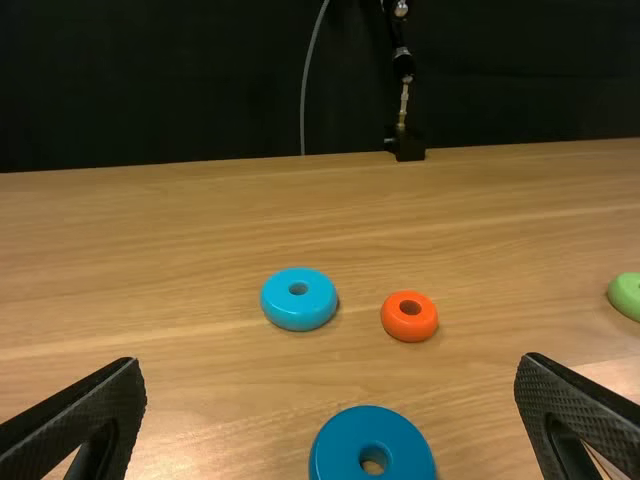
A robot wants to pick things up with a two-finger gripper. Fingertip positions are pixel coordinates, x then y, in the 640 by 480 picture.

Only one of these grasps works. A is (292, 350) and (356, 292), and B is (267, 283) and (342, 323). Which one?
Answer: B

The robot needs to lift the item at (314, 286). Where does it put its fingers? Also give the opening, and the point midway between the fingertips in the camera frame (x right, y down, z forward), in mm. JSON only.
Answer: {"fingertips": [[248, 306], [349, 303]], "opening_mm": 81, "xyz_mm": [-20, 54, 319]}

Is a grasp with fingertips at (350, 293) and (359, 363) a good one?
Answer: No

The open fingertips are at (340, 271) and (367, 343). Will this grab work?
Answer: No

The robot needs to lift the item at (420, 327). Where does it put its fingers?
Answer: [[366, 313], [450, 332]]

